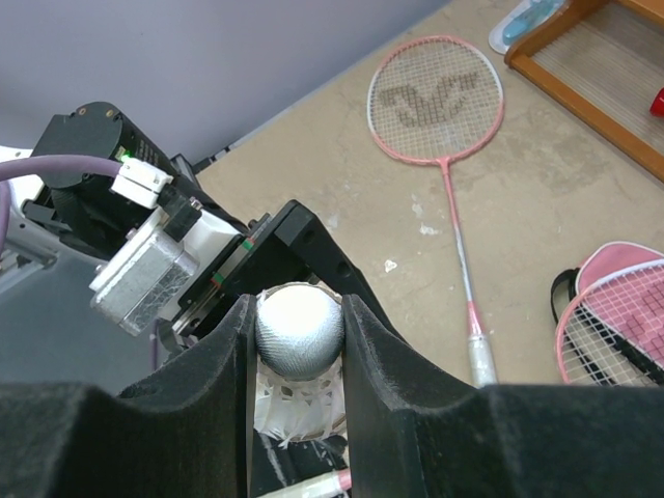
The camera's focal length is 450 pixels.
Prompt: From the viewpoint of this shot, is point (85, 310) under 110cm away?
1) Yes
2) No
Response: 1

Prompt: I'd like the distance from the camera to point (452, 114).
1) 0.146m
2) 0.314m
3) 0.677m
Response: 3

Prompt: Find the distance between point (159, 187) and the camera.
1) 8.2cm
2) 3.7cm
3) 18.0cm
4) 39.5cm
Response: 3

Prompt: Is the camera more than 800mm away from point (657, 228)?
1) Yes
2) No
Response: 2

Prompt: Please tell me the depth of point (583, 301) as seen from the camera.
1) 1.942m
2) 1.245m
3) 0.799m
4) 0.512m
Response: 4

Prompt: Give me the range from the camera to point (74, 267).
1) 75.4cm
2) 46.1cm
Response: 1

